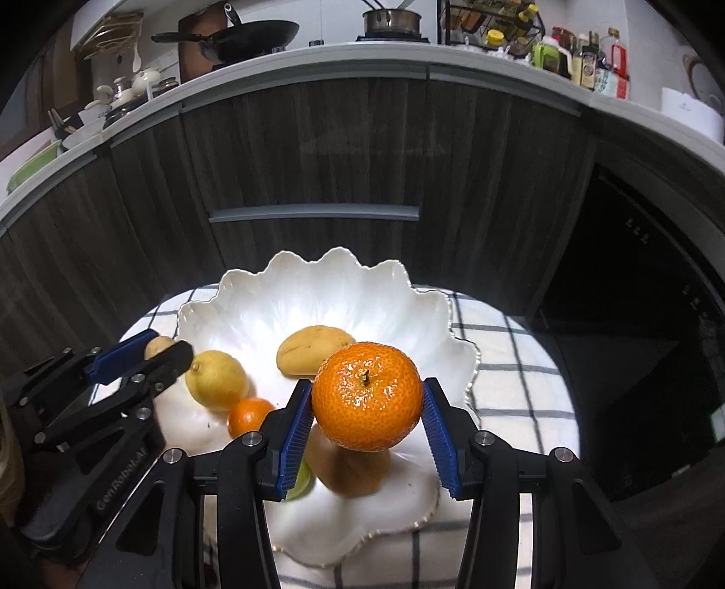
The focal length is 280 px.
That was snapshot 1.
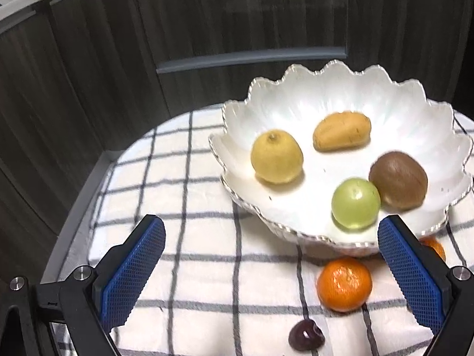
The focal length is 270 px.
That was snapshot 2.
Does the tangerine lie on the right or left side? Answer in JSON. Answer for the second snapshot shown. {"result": "right"}
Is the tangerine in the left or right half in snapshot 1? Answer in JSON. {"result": "left"}
